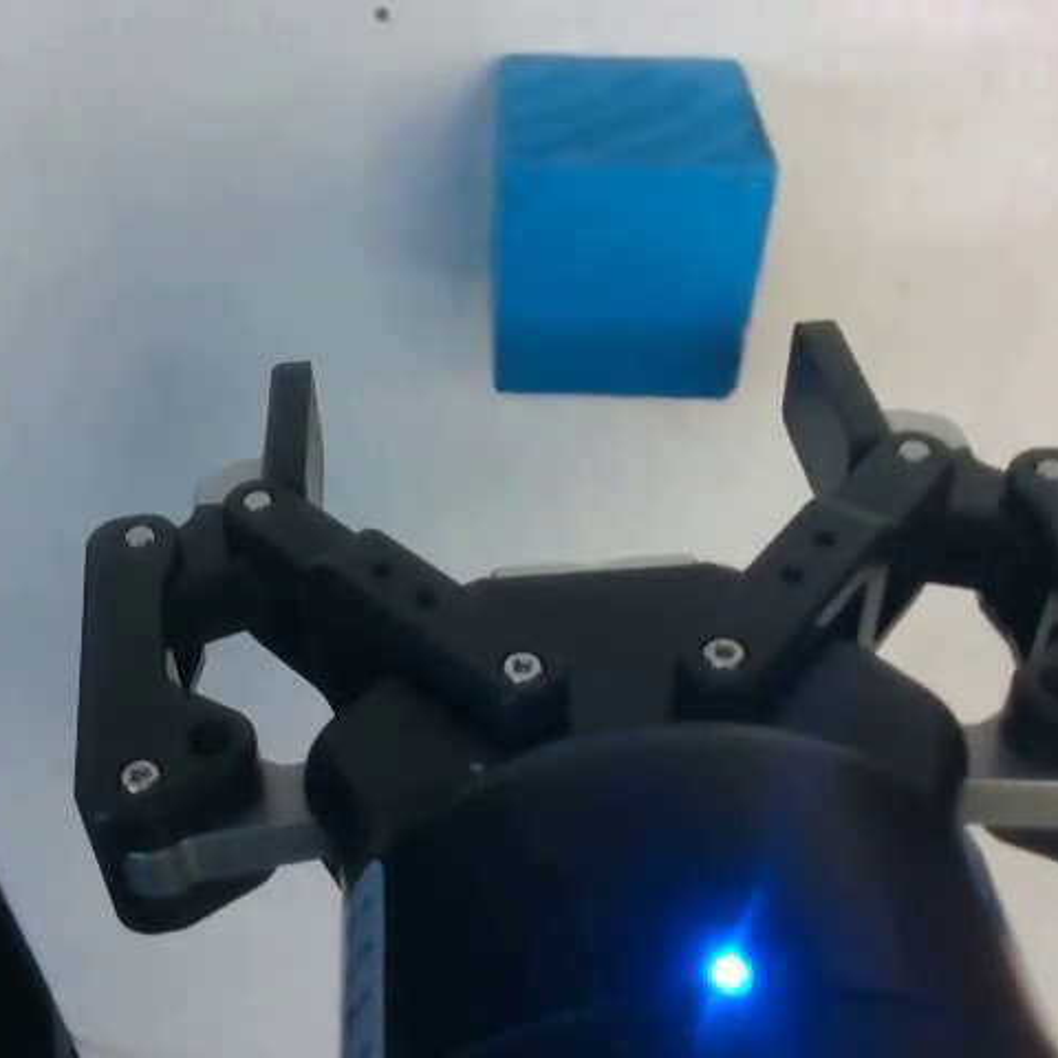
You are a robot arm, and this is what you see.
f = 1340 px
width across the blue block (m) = 0.049
